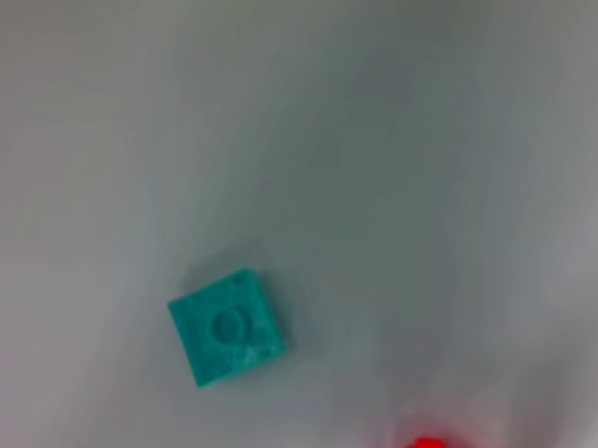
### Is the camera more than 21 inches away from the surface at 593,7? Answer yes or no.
no

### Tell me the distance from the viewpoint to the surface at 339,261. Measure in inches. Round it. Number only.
9

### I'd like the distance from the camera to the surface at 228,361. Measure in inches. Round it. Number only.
9

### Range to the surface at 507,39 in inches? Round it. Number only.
9

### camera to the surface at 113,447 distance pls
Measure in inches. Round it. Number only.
9

